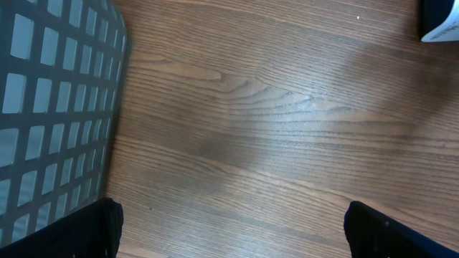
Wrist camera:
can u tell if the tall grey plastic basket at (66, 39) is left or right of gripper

Left.

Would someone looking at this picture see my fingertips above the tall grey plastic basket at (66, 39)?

No.

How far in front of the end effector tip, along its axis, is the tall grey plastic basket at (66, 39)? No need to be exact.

About 5 in.

